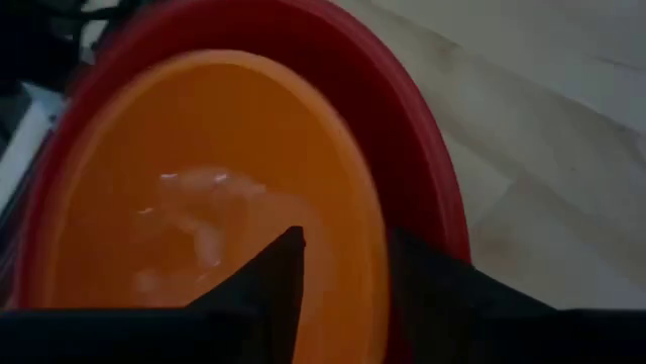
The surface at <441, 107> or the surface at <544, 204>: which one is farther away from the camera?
the surface at <441, 107>
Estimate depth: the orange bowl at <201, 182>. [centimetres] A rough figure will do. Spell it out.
nineteen centimetres
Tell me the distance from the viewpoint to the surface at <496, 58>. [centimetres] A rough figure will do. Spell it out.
twenty centimetres
